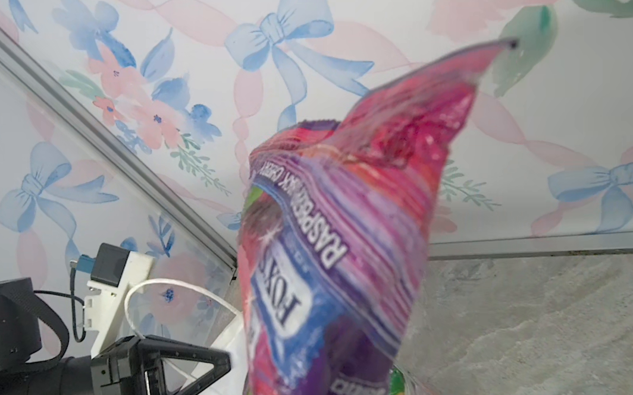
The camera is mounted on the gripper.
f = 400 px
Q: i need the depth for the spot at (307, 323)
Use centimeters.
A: 7.2
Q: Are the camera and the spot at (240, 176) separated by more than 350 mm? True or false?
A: True
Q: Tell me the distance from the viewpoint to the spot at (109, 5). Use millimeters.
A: 499
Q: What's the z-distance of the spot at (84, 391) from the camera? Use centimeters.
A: 29.4
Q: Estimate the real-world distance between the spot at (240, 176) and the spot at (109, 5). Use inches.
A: 11.6
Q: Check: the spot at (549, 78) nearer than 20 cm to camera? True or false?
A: False
